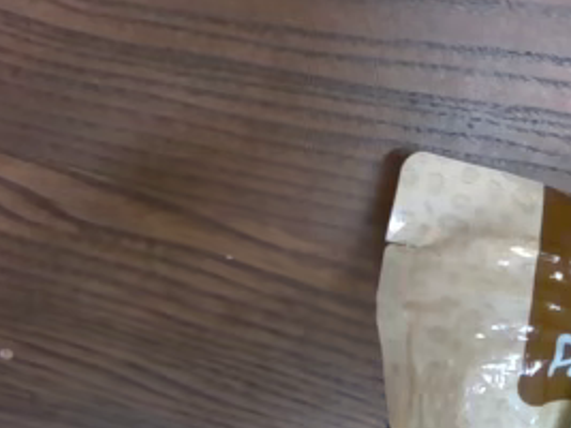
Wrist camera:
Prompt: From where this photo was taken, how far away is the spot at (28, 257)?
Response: Relative to the camera, the spot at (28, 257) sits at a depth of 233 millimetres.

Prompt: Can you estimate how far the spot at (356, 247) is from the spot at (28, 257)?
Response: The straight-line distance between the spot at (28, 257) and the spot at (356, 247) is 99 millimetres.

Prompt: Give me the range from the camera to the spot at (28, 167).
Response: The z-distance from the camera to the spot at (28, 167) is 229 millimetres.

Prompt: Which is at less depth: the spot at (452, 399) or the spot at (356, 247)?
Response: In the comparison between the spot at (452, 399) and the spot at (356, 247), the closer to the camera is the spot at (452, 399).

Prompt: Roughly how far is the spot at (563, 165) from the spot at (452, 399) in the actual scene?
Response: The distance from the spot at (563, 165) to the spot at (452, 399) is 85 millimetres.

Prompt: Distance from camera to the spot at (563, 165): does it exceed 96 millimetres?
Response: Yep

